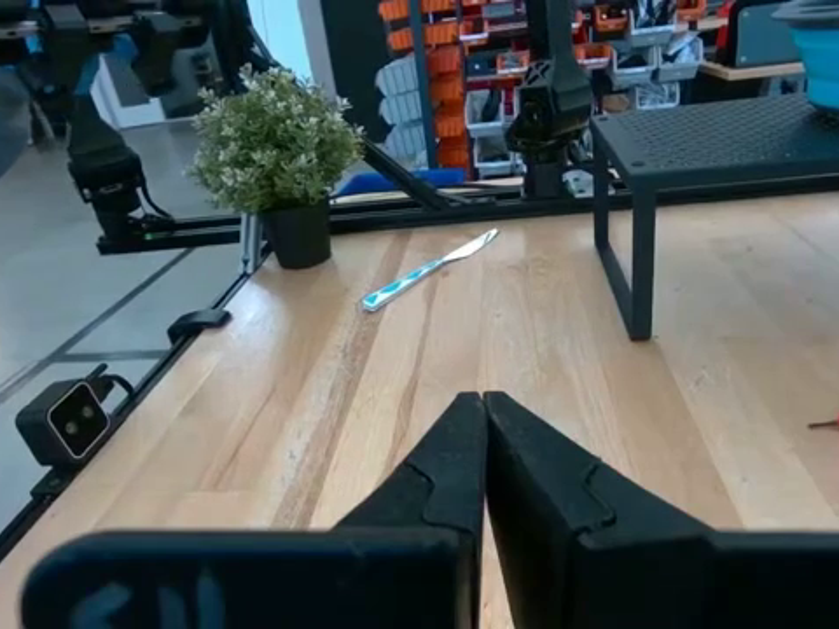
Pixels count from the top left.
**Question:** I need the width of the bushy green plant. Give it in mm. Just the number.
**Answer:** 166

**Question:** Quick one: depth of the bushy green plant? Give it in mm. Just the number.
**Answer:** 582

